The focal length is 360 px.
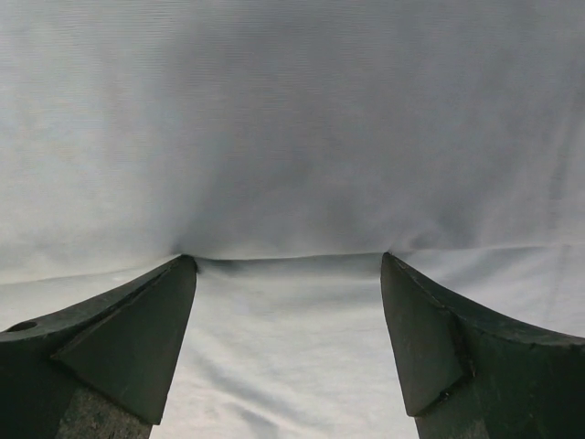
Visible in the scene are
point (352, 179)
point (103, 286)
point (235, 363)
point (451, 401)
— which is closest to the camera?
point (451, 401)

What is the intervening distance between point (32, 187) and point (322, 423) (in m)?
0.218

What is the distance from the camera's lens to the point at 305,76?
11.2 cm

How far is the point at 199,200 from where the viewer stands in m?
0.137

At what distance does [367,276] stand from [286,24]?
0.108 metres

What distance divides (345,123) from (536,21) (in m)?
0.063

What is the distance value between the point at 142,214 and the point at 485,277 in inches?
6.03

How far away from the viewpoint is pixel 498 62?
112mm

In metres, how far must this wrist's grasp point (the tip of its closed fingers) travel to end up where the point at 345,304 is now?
0.043

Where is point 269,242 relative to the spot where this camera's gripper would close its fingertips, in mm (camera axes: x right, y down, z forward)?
(-7, -8, 1)

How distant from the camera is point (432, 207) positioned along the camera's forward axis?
0.467ft

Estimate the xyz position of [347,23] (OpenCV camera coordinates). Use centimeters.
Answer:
(1.4, -5.7, 10.4)

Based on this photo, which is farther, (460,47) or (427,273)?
(427,273)

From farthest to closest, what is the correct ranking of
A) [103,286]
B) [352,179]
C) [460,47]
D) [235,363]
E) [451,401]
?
1. [235,363]
2. [103,286]
3. [352,179]
4. [460,47]
5. [451,401]

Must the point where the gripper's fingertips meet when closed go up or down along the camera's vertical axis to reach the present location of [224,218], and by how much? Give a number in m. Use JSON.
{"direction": "up", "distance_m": 0.018}

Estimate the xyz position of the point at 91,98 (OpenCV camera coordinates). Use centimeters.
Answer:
(-6.6, -3.8, 11.4)

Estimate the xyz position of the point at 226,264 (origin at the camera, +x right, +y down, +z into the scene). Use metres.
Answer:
(-0.032, 0.020, 0.156)

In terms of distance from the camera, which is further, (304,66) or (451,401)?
(304,66)

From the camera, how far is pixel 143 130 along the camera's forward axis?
120 mm

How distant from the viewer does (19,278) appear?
0.156 m

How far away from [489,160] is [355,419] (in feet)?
0.629

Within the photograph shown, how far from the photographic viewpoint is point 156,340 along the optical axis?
109mm

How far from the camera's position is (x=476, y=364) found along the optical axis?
0.067m

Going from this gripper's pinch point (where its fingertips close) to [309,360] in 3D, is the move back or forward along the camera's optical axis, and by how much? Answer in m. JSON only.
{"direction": "forward", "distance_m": 0.049}

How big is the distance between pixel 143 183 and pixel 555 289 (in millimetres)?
192

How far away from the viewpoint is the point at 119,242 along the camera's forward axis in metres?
0.147

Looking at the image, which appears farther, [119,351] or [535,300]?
[535,300]
